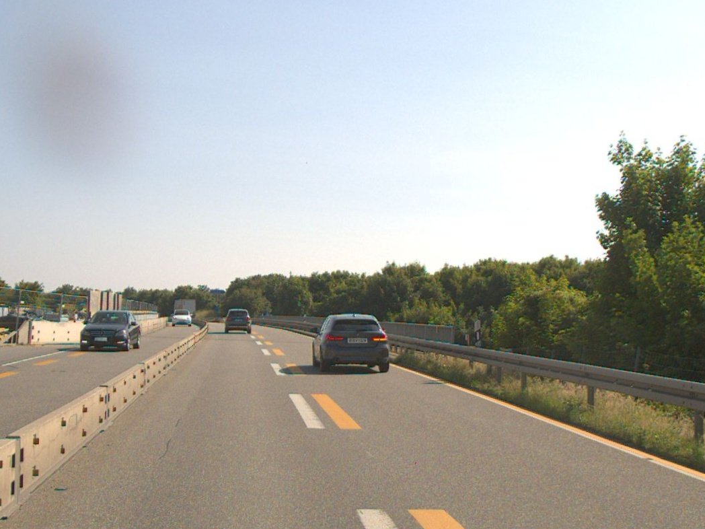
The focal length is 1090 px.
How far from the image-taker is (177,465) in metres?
10.8

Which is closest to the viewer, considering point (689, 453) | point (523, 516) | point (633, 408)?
point (523, 516)

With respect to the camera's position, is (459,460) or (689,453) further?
(689,453)

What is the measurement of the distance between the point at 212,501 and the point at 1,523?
188 centimetres

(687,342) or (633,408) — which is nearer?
(633,408)

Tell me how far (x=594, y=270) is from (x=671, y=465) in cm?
1925

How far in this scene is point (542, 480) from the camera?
1034 cm

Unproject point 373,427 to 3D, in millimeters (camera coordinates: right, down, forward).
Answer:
(280, 2129, 14914)

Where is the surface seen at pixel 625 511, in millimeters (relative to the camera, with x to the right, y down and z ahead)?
(2190, 1898, 8883)

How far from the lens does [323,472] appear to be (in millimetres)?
10624

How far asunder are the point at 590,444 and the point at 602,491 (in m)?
3.57

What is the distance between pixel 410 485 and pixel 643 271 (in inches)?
625

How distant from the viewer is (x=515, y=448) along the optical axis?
1279 centimetres

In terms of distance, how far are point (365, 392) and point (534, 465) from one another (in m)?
9.68

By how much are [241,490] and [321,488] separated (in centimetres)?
74

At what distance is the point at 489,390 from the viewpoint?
2177 cm

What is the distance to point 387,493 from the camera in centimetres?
941

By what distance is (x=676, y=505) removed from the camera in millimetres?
9160

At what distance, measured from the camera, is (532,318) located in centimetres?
3782

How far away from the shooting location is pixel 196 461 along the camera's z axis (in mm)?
11148

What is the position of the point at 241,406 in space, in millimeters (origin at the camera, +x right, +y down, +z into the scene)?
(-1849, 2235, 17882)

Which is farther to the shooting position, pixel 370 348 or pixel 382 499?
pixel 370 348

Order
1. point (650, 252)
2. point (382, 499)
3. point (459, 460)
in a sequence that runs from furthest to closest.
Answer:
point (650, 252) → point (459, 460) → point (382, 499)
